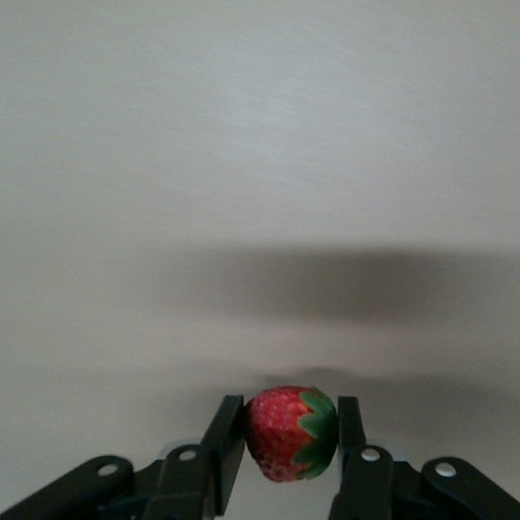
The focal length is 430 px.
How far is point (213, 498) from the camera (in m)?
0.118
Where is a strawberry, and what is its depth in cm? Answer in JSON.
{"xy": [292, 420], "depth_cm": 13.7}
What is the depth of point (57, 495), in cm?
9.8
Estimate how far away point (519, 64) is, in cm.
16.3
